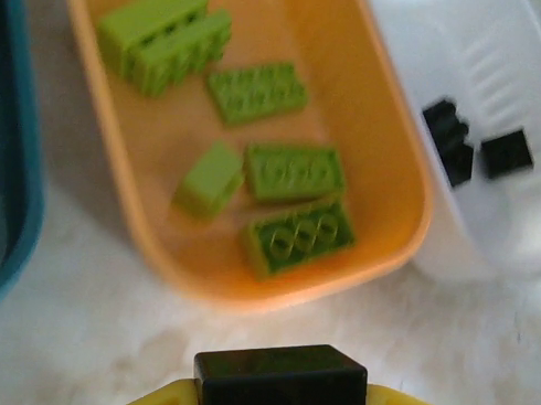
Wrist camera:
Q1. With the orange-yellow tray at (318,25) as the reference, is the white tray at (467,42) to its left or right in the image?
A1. Right

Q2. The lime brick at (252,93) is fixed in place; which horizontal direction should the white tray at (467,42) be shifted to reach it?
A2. Left

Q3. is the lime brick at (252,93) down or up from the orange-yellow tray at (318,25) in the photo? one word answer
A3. Down

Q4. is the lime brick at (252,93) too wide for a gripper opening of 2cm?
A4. Yes

